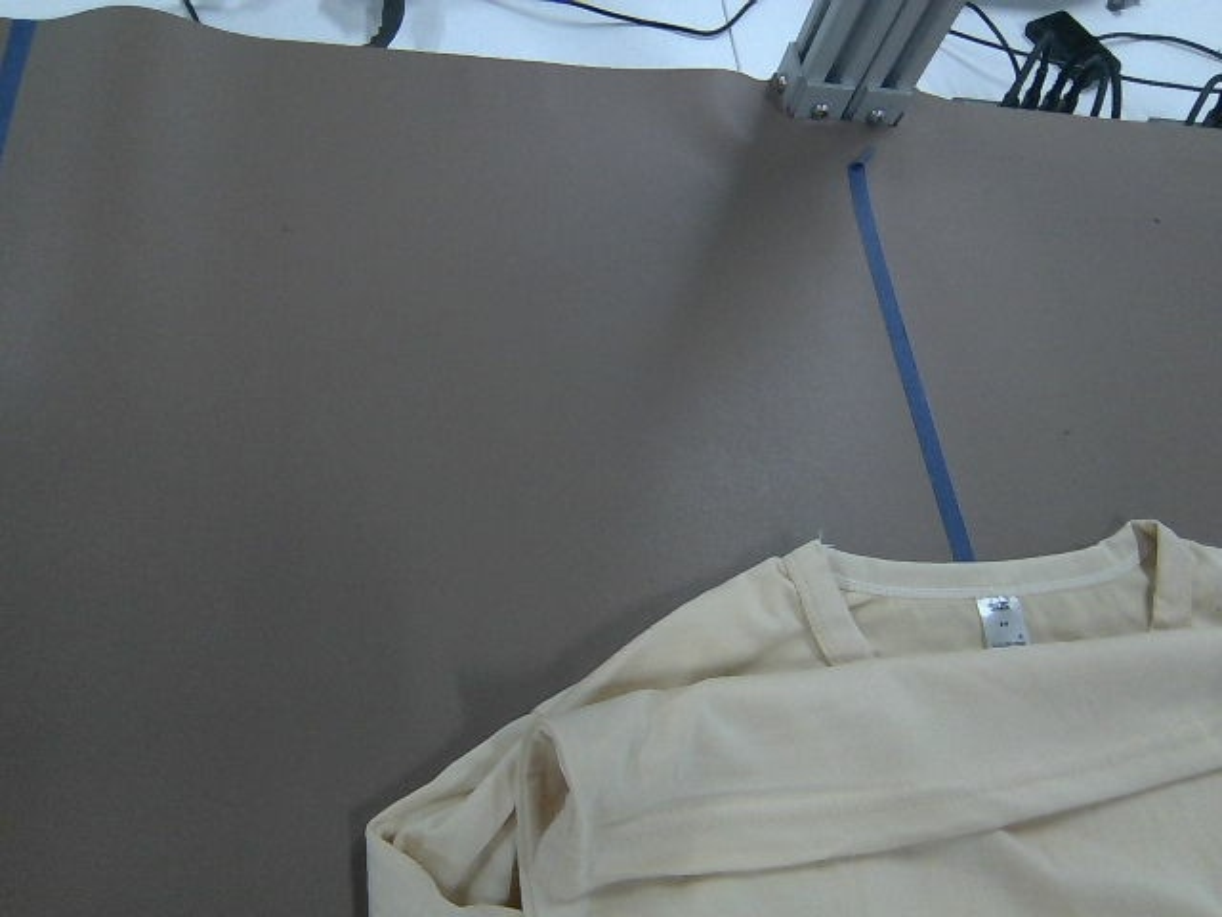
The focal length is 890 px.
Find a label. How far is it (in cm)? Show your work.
Location: (1003, 621)
Edge pixels: (998, 597), (1007, 646)
Size in pixels = √((1007 − 998)² + (646 − 597)²) = 50 px
Real size ≈ 2.0 cm
Distance from the camera = focal length × real size ÷ size in pixels = 890 × 2.0 ÷ 50 = 35.6 cm
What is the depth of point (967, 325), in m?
0.43
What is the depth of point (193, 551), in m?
0.31
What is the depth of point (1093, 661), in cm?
36.0
